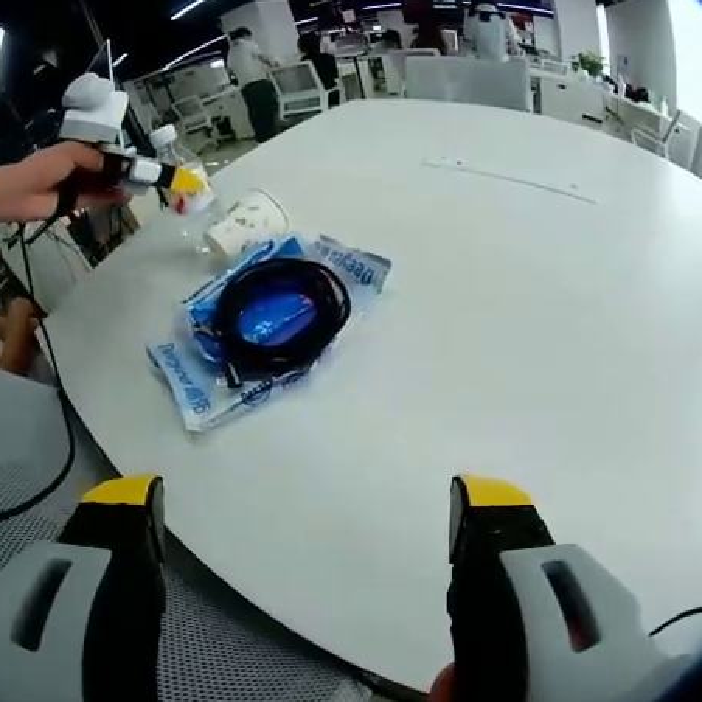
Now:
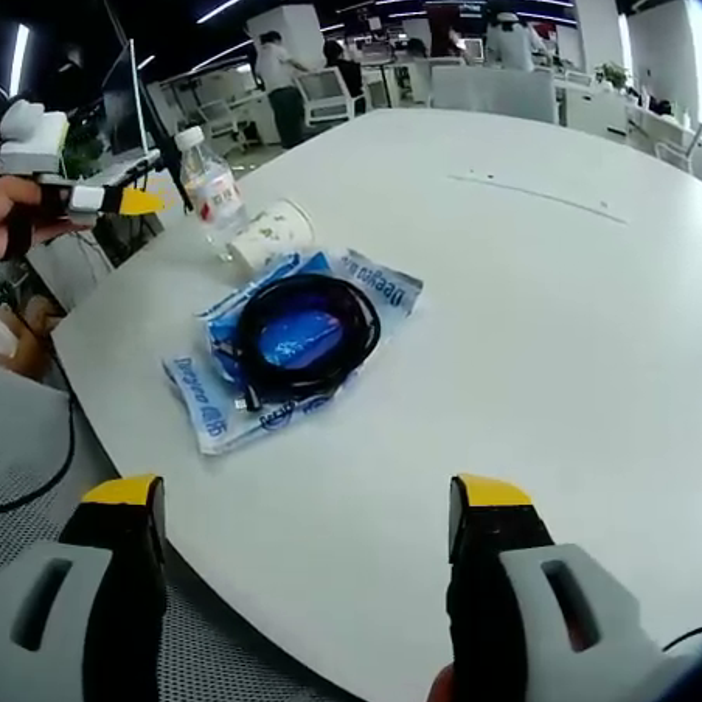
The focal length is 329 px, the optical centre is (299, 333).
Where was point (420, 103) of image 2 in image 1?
[393, 94]
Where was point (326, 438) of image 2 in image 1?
[305, 410]
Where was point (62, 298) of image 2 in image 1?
[42, 300]
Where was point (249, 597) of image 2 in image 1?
[240, 567]
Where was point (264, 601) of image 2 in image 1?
[255, 571]
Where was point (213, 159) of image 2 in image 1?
[187, 155]
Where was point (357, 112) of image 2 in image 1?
[331, 104]
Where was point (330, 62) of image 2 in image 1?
[305, 56]
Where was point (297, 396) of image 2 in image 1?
[275, 372]
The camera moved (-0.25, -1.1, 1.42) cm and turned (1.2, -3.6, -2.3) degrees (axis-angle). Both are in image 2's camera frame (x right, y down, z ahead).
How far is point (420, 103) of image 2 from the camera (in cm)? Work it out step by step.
Same point in image 1: (393, 94)
Lens distortion: too large to triangulate
Depth ≈ 400.1 cm
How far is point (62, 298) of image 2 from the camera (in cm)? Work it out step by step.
Same point in image 1: (42, 300)
Lens distortion: too large to triangulate
Depth ≈ 147.5 cm
